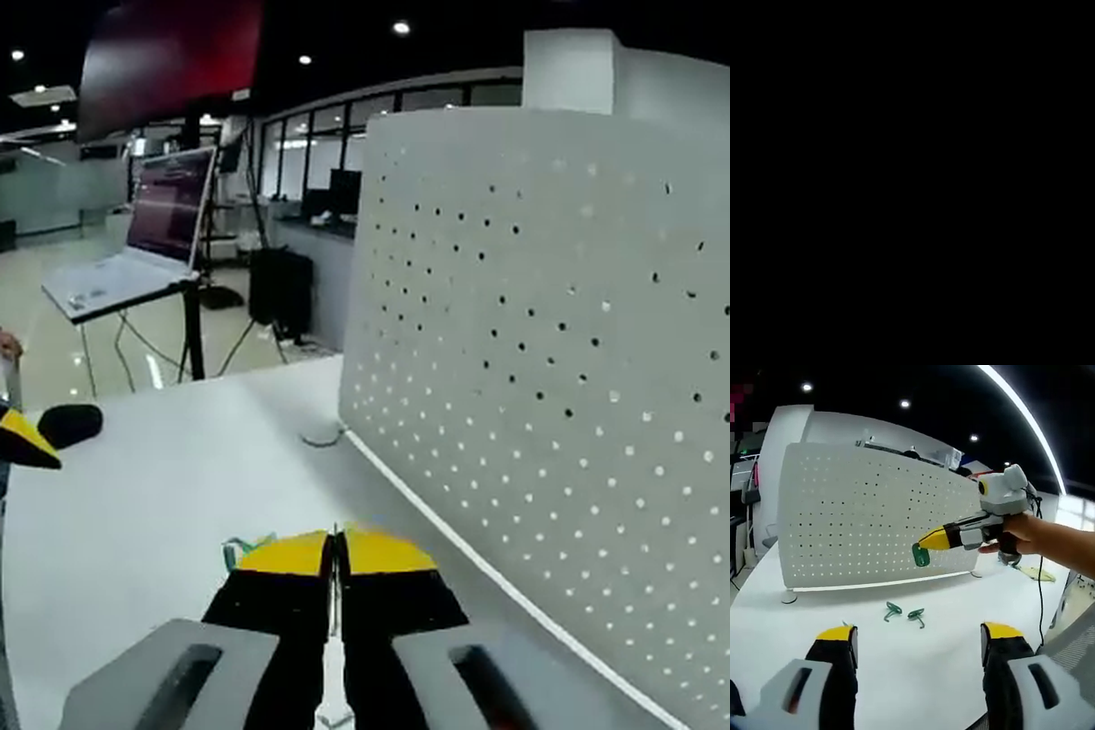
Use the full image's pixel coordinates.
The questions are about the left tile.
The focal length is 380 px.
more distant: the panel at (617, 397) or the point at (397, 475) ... the point at (397, 475)
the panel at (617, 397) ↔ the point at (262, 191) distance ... 651.0 cm
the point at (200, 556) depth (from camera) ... 28.1 cm
